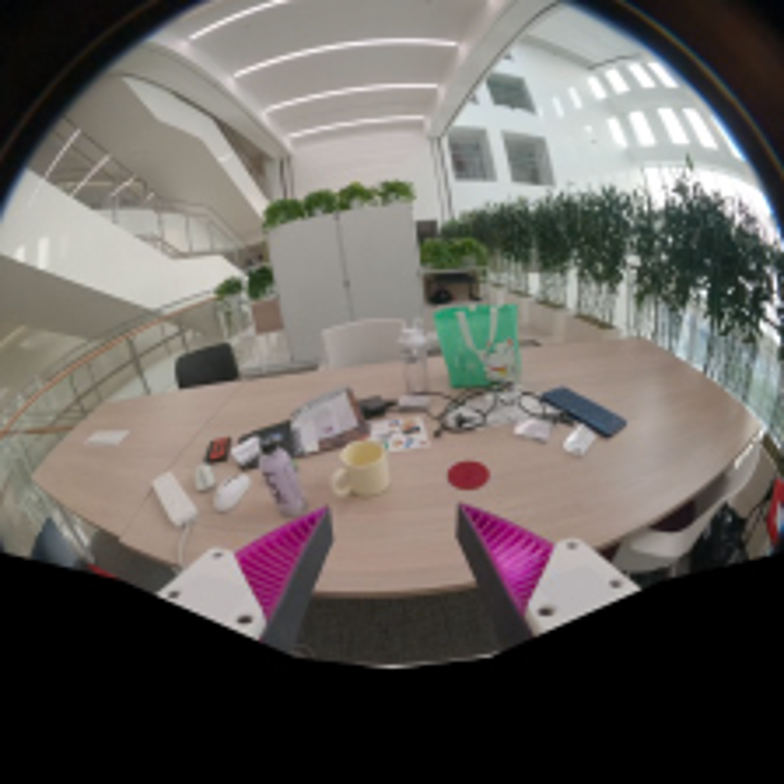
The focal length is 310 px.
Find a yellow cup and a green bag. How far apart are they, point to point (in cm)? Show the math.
Yellow cup: pixel (365, 467), depth ≈ 58.1 cm
Green bag: pixel (481, 348), depth ≈ 93.9 cm
Offset in the image plane ≈ 43.6 cm
Depth offset = 93.9 − 58.1 = 35.8 cm
Straight-line distance = √(offset in the image plane² + depth offset²) = √(43.6² + 35.8²) = 56.4 cm
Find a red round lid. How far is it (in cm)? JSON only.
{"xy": [467, 474], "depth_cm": 63.7}
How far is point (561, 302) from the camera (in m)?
3.34
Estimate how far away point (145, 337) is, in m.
3.07
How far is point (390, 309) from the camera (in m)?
3.21
